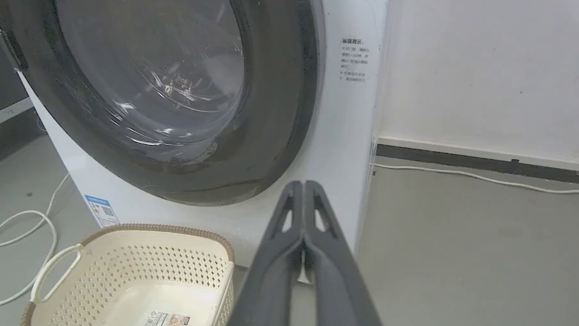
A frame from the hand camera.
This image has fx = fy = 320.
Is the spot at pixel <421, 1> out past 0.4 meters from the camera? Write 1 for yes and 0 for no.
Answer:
1
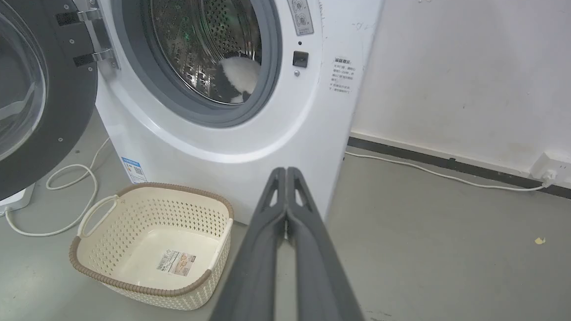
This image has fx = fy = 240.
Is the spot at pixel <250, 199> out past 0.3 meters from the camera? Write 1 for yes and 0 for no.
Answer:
1
